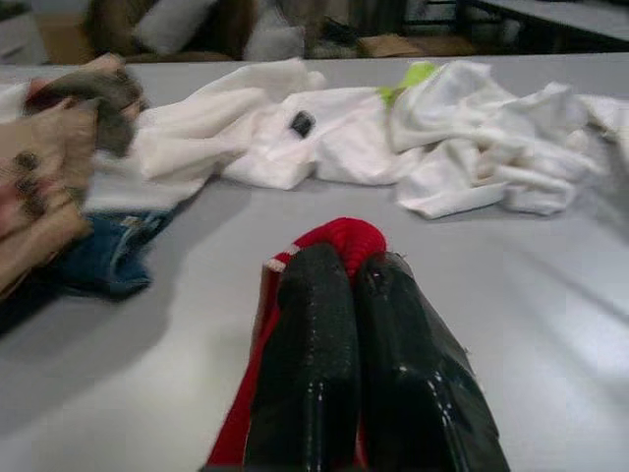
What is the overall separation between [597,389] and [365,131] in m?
0.30

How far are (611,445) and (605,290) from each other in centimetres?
11.1

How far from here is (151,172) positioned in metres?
0.28

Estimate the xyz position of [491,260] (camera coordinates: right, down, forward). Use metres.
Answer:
(0.121, 0.012, 0.274)

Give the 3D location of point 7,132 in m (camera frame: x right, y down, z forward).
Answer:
(-0.169, -0.061, 0.216)

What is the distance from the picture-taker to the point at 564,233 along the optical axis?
0.986 ft

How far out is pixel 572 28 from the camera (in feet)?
3.02

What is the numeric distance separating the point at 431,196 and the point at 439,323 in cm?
27.6

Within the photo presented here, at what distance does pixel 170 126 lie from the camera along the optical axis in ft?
1.14

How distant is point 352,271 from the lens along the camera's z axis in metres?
0.08

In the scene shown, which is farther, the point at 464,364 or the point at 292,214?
the point at 292,214

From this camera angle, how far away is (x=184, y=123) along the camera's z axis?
0.36 metres

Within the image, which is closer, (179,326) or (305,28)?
(179,326)

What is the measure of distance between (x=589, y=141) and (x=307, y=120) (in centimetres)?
31.2

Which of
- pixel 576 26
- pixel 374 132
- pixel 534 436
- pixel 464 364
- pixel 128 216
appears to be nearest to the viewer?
pixel 464 364

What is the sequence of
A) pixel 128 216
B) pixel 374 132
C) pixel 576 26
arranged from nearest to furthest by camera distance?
pixel 128 216 → pixel 374 132 → pixel 576 26

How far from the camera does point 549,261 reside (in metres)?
0.28

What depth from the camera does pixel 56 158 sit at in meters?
0.21

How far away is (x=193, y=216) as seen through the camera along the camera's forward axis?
0.31 m

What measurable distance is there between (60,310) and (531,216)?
1.119 ft

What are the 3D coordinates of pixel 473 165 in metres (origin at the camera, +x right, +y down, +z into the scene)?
(0.133, -0.065, 0.338)

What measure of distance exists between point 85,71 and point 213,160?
0.12 m

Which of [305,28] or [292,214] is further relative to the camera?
[305,28]
